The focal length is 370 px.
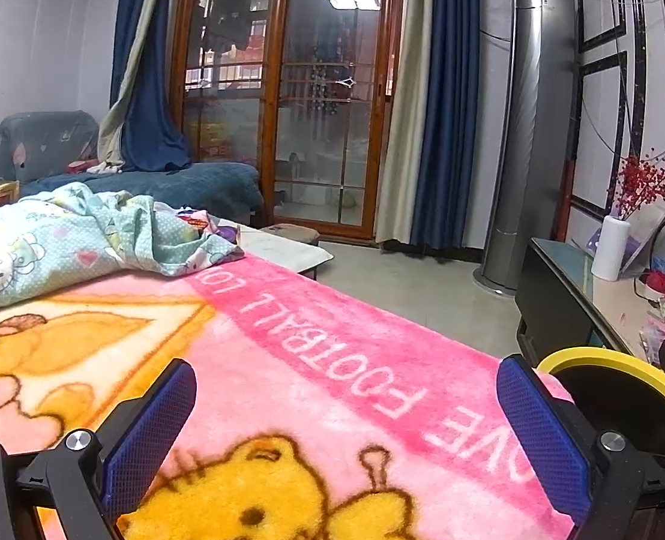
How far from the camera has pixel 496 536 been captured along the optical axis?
6.49 inches

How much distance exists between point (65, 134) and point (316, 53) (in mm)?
2048

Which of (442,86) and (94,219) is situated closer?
(94,219)

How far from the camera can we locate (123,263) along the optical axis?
46.9 cm

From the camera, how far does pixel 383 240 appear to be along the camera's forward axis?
2.314m

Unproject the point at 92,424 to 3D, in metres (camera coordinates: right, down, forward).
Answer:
(-0.186, 0.119, 0.223)

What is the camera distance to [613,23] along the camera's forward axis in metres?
1.066

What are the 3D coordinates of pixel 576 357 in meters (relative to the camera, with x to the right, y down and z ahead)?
(0.348, 0.127, 0.435)

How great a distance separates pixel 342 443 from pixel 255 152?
102.42 inches

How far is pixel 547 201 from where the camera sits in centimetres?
172.4

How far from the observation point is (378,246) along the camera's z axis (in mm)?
2426

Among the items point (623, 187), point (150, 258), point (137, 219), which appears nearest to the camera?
point (150, 258)

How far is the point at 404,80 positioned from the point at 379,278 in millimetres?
1144

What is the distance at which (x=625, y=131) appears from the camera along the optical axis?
113.5cm

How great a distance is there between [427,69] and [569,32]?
87.4 centimetres

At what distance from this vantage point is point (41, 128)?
1995 mm

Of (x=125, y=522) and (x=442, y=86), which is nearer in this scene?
(x=125, y=522)
